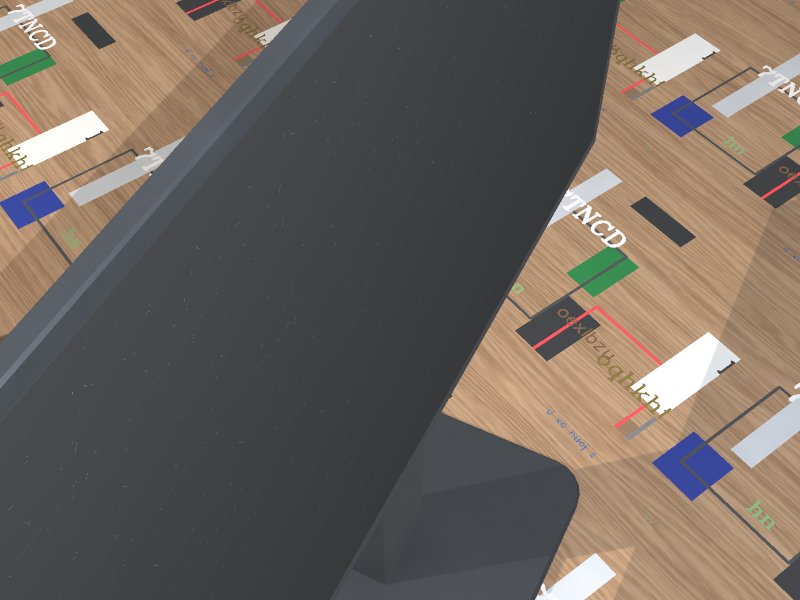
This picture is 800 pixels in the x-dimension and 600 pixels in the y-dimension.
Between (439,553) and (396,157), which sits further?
(439,553)

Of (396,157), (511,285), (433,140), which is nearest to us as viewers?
(396,157)

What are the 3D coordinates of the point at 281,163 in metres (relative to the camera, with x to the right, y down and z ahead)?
(-0.035, -0.041, 0.336)

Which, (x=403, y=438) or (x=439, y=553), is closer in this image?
(x=403, y=438)

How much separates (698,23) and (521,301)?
15.80 inches

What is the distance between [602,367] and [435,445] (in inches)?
5.84

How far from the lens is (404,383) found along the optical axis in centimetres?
55.7

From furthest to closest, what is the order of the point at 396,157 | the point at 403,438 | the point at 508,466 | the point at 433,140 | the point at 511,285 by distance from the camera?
1. the point at 508,466
2. the point at 511,285
3. the point at 403,438
4. the point at 433,140
5. the point at 396,157

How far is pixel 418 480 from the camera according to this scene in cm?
71.2

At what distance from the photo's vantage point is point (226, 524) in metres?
0.402

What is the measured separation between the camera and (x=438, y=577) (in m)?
0.736

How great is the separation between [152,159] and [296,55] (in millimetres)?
701

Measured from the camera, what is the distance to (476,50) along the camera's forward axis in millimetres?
471

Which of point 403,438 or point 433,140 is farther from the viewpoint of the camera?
point 403,438

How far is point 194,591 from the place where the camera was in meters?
0.397

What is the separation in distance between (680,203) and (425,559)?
0.399 m

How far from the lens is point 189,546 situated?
0.378 m

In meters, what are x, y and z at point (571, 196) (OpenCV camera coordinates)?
(0.147, -0.089, 0.963)

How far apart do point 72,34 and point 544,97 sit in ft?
2.136

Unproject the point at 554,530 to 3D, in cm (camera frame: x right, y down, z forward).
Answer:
(10.4, 15.5, 75.7)

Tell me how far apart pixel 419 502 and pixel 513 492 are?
0.075 metres

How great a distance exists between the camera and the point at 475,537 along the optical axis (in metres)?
0.754

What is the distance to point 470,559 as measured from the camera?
744 millimetres
